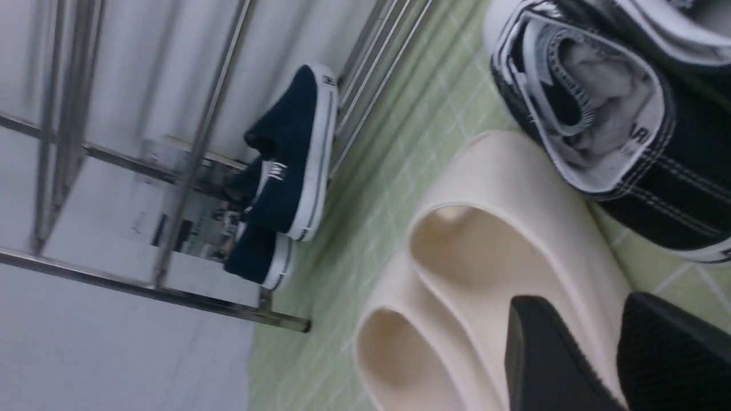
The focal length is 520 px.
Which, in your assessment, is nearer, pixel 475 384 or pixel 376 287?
pixel 475 384

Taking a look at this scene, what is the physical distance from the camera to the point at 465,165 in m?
0.353

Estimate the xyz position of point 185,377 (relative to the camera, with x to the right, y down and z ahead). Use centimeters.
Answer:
(-34.8, 32.1, 100.1)

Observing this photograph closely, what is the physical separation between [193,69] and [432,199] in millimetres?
585

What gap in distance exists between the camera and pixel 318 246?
850 millimetres

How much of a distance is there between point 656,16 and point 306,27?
611mm

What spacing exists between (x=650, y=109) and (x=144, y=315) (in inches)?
38.24

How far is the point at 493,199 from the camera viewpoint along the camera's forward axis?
0.306 m

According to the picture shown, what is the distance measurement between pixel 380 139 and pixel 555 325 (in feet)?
2.020

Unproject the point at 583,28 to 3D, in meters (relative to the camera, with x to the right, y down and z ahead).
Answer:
(0.103, -0.087, 0.246)

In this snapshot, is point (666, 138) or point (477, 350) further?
point (477, 350)

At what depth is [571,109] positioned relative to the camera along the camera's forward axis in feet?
0.883

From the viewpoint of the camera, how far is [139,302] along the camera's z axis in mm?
1008

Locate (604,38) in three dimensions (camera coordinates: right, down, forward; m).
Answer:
(0.110, -0.080, 0.240)

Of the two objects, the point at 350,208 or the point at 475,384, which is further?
the point at 350,208

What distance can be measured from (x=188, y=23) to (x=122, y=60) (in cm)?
12.1

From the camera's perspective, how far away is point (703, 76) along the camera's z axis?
195 mm

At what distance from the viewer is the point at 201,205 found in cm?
84.6

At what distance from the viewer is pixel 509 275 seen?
1.150 ft

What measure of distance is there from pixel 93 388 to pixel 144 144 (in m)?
0.445

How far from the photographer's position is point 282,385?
2.718ft

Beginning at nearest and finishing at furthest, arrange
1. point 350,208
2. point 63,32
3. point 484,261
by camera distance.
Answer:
point 484,261, point 63,32, point 350,208

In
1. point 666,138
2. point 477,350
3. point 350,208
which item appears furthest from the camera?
point 350,208
